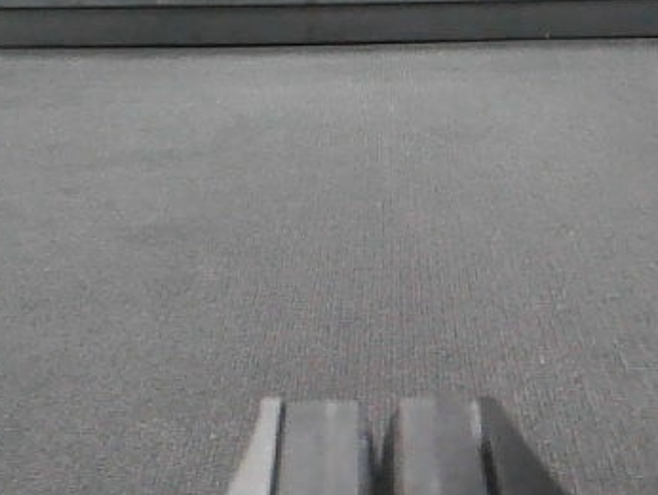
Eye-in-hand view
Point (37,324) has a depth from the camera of 17.4in.
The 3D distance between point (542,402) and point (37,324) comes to 9.1in.
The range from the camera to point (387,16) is 35.2in.
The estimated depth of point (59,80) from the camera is 32.7in.
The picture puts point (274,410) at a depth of 4.4in.
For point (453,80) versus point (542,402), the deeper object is point (453,80).
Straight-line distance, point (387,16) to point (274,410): 32.3in.
